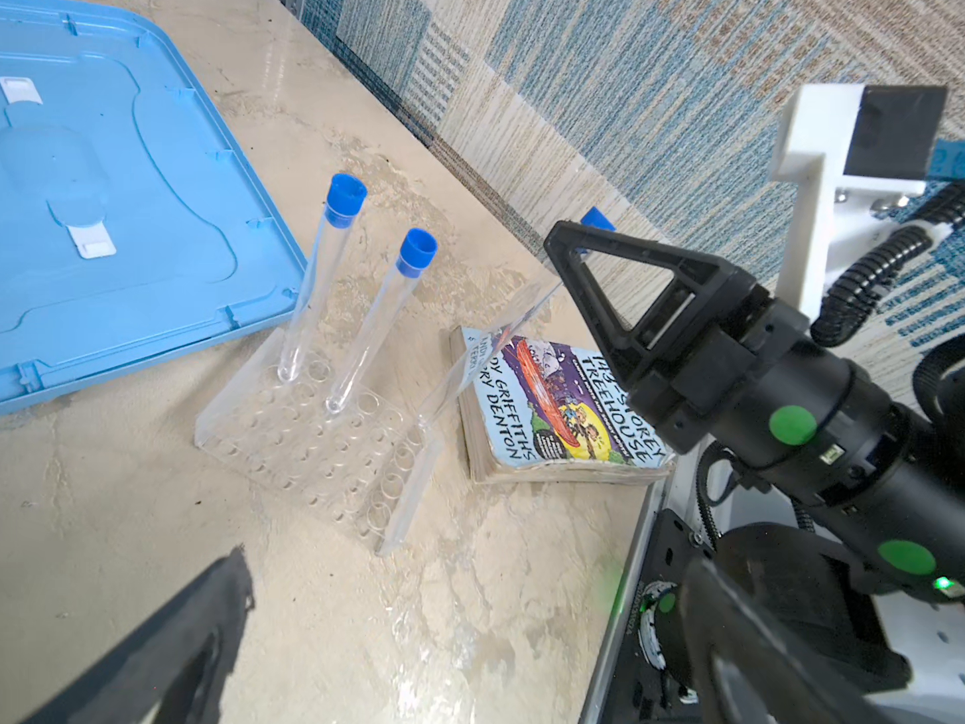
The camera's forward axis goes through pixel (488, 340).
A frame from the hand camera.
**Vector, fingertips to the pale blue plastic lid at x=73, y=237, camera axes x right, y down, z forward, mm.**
[-254, -107, 196]

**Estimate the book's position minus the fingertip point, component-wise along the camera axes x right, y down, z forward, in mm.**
[72, 20, 282]

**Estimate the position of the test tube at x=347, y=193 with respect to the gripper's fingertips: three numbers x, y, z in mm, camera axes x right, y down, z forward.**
[-54, -110, 113]

